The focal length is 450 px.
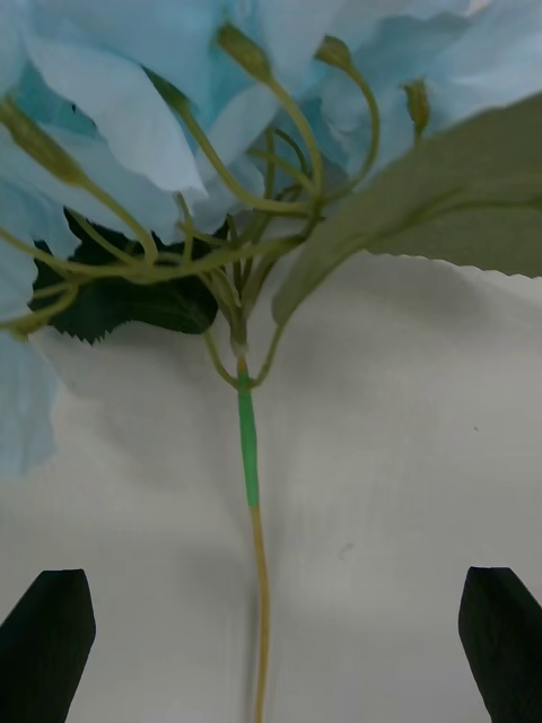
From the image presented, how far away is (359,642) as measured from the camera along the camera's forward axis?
0.16 metres

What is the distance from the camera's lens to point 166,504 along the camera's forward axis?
0.510ft

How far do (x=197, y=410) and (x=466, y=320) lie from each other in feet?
0.30

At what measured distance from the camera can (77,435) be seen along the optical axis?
0.15 m

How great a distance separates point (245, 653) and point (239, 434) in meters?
0.09

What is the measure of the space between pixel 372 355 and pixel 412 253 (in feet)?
0.11

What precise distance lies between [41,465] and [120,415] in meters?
0.04

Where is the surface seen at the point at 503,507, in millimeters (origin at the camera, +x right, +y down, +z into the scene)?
(81, 49, 149)

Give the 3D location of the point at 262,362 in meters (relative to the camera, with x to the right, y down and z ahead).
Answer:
(-0.001, 0.000, 0.145)

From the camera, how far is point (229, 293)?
0.459ft

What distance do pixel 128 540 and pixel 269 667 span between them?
0.07 m

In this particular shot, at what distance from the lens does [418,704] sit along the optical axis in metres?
0.16

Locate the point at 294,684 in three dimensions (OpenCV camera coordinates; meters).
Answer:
(0.011, 0.121, 0.165)

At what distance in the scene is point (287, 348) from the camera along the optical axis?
0.471ft

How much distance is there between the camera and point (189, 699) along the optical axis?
6.64 inches

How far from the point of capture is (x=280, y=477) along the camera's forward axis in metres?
0.15

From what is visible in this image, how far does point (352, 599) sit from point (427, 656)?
0.118 feet

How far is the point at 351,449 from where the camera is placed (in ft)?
0.49
